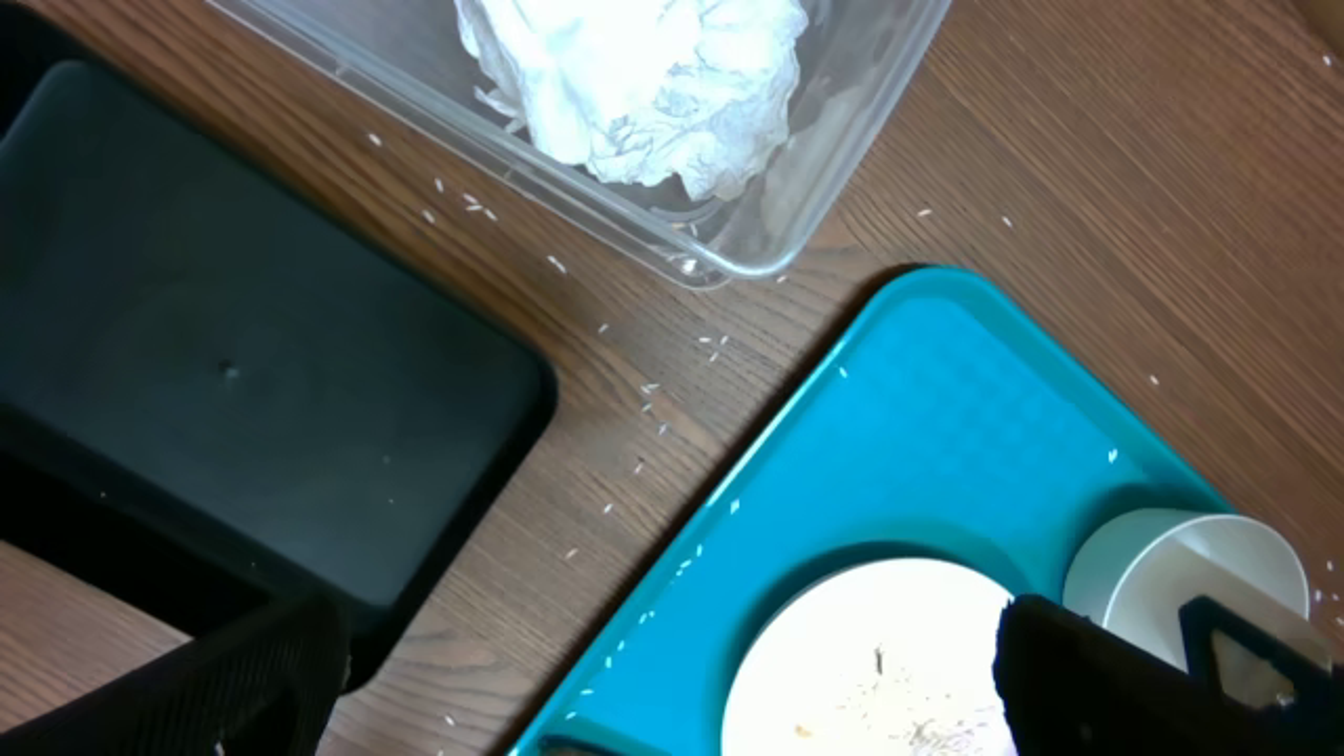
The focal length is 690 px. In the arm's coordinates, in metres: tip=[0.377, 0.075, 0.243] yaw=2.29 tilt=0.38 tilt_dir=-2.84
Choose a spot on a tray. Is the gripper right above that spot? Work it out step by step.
Tray: at (950, 450)
Where the gripper would land: (593, 390)
Error right in the picture ≈ 0.191 m
Error up in the picture ≈ -0.034 m
Picture right, in the arm's axes = (cos(yaw), sin(yaw)) = (cos(2.29), sin(2.29)) = (-0.659, 0.752)
Picture up, in the arm's axes = (-sin(yaw), cos(yaw)) = (-0.752, -0.659)
Move = error right × picture right + error up × picture up = 0.191 × (-0.659, 0.752) + (-0.034) × (-0.752, -0.659) = (-0.100, 0.166) m
Goal = tip + move = (0.377, 0.075) + (-0.100, 0.166) = (0.277, 0.241) m
Distance to move = √((-0.100)² + 0.166²) = 0.194 m
Lined up (within 0.02 m)? 0.194 ≥ 0.02, so no
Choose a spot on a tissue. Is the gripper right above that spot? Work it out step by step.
Tissue: at (645, 85)
Where the gripper would land: (593, 390)
Error right in the picture ≈ 0.021 m
Error up in the picture ≈ 0.138 m
Picture right, in the arm's axes = (cos(yaw), sin(yaw)) = (cos(2.29), sin(2.29)) = (-0.659, 0.752)
Picture up, in the arm's axes = (-sin(yaw), cos(yaw)) = (-0.752, -0.659)
Move = error right × picture right + error up × picture up = 0.021 × (-0.659, 0.752) + 0.138 × (-0.752, -0.659) = (-0.118, -0.075) m
Goal = tip + move = (0.377, 0.075) + (-0.118, -0.075) = (0.259, 0.000) m
Distance to move = √((-0.118)² + (-0.075)²) = 0.140 m
Lined up (within 0.02 m)? 0.140 ≥ 0.02, so no
